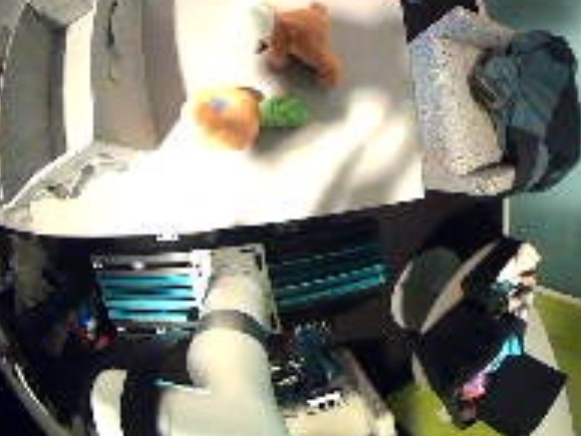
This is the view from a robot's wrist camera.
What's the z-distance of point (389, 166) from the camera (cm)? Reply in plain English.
Measured from the camera, point (389, 166) is 38.3 cm away.
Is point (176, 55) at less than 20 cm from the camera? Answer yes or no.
No.
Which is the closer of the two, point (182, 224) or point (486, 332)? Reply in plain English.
When point (182, 224) and point (486, 332) are compared by distance to the camera, the closer is point (182, 224).
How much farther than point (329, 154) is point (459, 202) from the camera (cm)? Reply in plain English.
Relative to the camera, point (459, 202) is deeper than point (329, 154) by 93.1 cm.
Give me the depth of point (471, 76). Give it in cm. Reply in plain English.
The scene depth at point (471, 76) is 66.9 cm.
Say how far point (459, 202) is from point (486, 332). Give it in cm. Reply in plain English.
The actual distance between point (459, 202) and point (486, 332) is close to 102.5 cm.
